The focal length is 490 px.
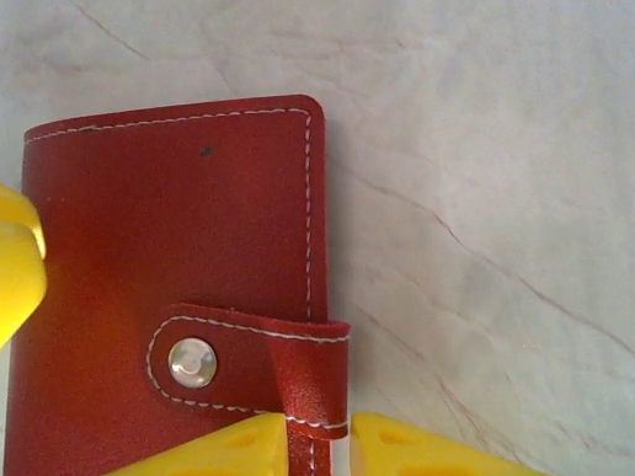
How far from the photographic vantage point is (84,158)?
10.5 cm

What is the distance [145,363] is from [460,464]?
0.062 meters

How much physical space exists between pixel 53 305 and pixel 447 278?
0.274 ft

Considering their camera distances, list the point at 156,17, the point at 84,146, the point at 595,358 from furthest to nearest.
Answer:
the point at 156,17
the point at 84,146
the point at 595,358

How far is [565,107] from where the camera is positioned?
8.8 cm

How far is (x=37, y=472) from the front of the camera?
102 mm

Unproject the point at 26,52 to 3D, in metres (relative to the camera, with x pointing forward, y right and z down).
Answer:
(0.145, -0.088, -0.056)

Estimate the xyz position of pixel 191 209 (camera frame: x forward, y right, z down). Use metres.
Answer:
(0.098, -0.025, -0.006)

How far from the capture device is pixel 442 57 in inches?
3.84

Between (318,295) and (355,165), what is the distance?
2.9 centimetres

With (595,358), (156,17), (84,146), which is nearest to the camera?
(595,358)

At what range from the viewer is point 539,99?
90 mm

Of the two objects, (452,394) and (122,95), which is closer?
(452,394)

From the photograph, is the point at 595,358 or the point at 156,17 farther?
the point at 156,17

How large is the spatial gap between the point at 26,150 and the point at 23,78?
0.047 m

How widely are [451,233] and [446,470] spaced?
0.043 metres

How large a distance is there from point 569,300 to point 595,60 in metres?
0.043

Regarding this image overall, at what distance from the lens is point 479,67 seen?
3.73 inches

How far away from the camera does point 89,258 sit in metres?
0.102

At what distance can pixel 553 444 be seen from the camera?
84 millimetres

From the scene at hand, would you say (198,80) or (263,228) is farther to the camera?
(198,80)

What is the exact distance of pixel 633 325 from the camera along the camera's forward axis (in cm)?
8.1

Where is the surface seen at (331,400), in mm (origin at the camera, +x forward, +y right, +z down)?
(87, 3, 30)
